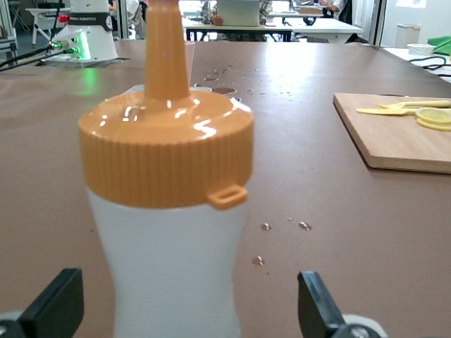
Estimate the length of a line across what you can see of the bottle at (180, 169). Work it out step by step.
Real size ~ 4.9 cm
Edge pixels: (84, 169), (250, 169)
Size in pixels = 250 - 84 = 166 px
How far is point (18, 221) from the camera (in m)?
0.34
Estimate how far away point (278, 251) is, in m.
0.30
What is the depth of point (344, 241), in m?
0.31
